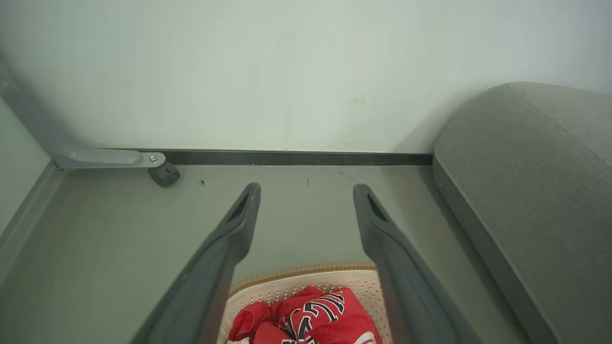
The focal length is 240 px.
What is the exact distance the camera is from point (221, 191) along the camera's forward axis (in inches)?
21.30

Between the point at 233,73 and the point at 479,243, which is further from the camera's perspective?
the point at 479,243

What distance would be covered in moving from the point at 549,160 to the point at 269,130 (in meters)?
0.525

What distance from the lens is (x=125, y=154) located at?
0.478 m

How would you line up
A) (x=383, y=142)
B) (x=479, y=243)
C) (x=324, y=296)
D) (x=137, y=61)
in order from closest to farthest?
(x=324, y=296) → (x=137, y=61) → (x=479, y=243) → (x=383, y=142)

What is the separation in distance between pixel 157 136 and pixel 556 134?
76.3 centimetres

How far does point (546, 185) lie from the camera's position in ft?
1.200

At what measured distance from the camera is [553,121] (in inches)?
14.91

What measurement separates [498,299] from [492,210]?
0.667ft

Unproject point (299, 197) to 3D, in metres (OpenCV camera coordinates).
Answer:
(-0.017, 0.078, 0.567)

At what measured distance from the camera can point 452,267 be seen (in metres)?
0.510

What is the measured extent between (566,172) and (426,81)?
0.964 feet

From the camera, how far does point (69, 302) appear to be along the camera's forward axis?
0.354m

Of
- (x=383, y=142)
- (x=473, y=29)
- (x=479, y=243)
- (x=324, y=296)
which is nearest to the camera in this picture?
(x=324, y=296)

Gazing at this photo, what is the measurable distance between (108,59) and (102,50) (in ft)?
0.052

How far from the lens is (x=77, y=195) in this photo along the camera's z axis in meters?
0.472

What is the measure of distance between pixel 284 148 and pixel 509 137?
0.471 m

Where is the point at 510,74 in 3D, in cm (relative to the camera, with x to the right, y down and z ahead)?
(47.7, -21.4, 52.1)

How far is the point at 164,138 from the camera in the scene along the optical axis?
1.687 feet

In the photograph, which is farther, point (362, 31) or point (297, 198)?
point (297, 198)

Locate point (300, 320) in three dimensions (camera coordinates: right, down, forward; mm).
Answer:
(-7, 182, 268)

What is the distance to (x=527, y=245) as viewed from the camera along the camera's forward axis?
1.271 feet
